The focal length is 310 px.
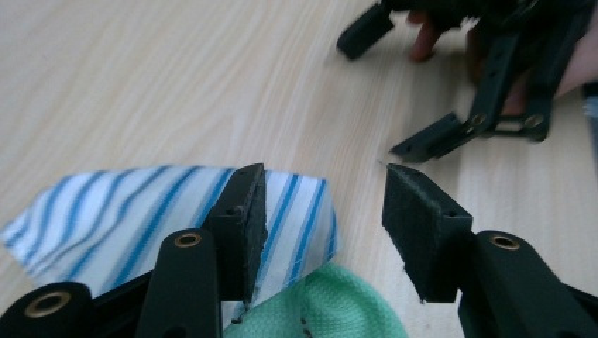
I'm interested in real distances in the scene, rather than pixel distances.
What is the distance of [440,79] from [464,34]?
0.062 m

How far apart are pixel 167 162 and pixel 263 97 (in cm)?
7.7

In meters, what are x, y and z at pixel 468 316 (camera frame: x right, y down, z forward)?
(0.038, 0.033, 0.068)

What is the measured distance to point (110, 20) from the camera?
0.247 metres

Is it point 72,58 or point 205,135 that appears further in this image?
point 72,58

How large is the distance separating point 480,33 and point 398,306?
156 mm

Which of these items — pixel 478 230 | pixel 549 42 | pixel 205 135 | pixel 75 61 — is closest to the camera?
pixel 549 42

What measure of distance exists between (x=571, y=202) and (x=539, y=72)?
0.093 m

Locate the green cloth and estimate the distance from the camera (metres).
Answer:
[332, 310], 0.146 metres

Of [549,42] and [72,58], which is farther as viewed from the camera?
[72,58]

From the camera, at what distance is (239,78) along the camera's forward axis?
22.3cm

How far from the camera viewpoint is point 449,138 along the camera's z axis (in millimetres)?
166

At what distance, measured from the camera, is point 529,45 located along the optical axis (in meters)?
0.154

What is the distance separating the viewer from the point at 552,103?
0.462ft

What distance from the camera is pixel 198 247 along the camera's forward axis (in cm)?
6.6

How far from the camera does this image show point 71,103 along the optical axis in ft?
0.669

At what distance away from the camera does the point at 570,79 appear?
0.541 feet

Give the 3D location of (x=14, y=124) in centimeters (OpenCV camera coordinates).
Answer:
(-18.2, -2.9, 19.4)
